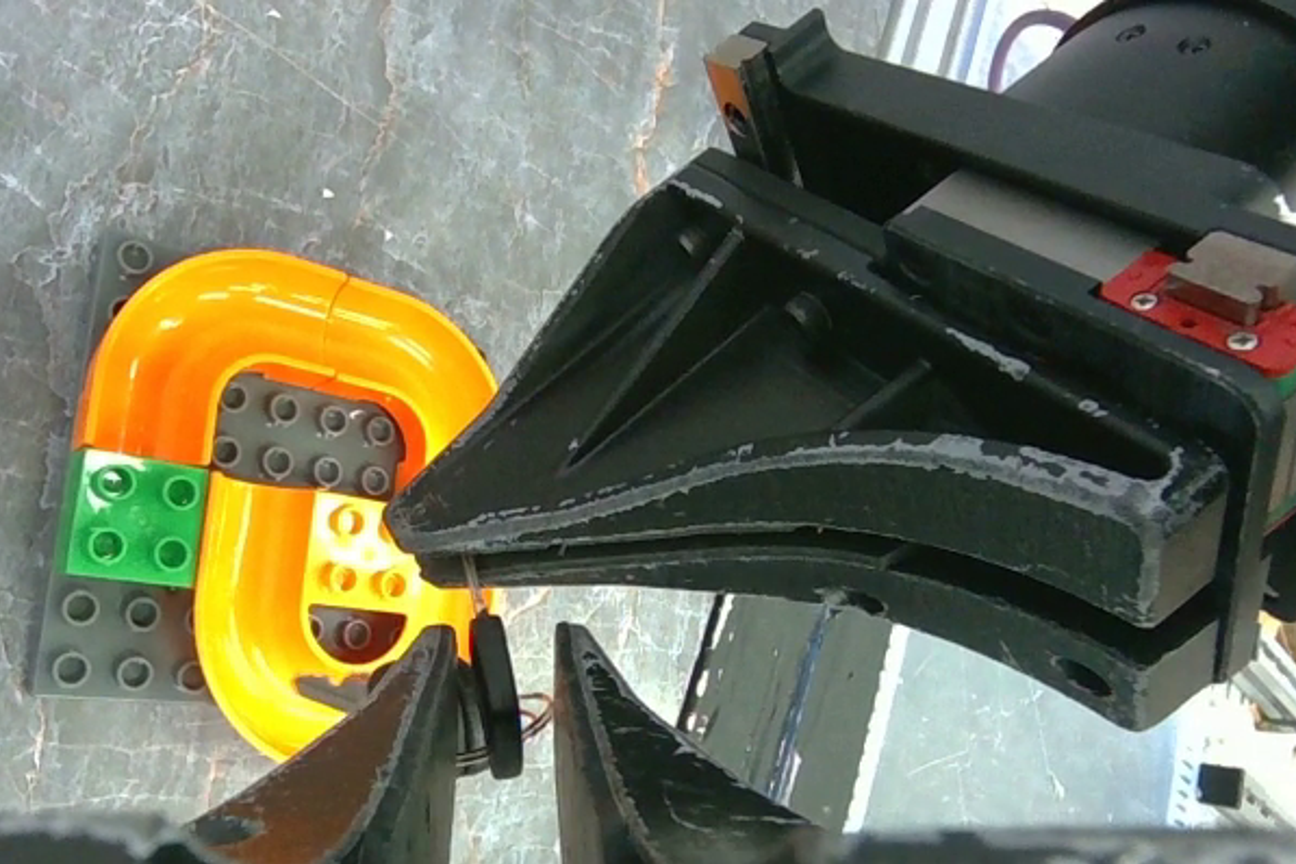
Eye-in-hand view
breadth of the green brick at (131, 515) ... 3 cm
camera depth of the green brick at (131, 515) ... 24 cm
